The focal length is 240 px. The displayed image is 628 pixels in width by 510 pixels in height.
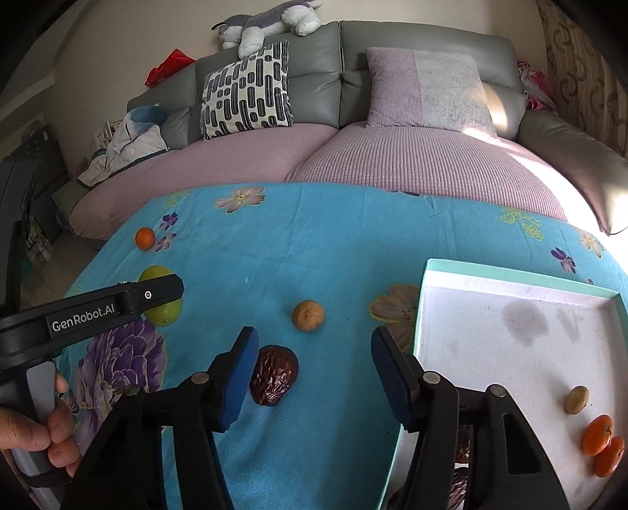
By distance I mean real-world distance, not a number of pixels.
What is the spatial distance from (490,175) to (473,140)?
20.9cm

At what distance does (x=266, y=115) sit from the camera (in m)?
0.698

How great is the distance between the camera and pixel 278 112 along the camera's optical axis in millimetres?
699

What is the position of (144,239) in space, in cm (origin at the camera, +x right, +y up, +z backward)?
(-26.6, 4.9, -31.0)

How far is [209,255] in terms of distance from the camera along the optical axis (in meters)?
0.281

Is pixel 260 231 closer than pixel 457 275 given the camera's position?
No

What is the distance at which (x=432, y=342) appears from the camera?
0.537 feet

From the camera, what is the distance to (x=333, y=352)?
17.8 centimetres

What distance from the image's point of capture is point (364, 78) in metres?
0.666

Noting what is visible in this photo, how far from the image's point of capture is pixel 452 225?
256 millimetres

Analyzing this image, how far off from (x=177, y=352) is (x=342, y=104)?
943mm

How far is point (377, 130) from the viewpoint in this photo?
563mm

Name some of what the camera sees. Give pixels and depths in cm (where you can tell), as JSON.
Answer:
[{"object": "wrinkled dark red date", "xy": [274, 375], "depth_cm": 14.6}, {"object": "pink cushion", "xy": [424, 90], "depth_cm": 49.5}, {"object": "plush toy", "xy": [266, 19]}, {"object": "grey sofa", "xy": [407, 35]}, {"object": "patterned cushion", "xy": [247, 90], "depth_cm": 66.2}, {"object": "white tray", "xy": [510, 274], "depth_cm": 16.1}]

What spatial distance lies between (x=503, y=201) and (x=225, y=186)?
1.639ft

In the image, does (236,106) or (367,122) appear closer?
(367,122)

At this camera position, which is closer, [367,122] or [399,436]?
[399,436]

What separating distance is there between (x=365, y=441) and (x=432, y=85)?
80.8 cm

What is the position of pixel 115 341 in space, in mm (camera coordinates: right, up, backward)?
(-226, -83, -199)
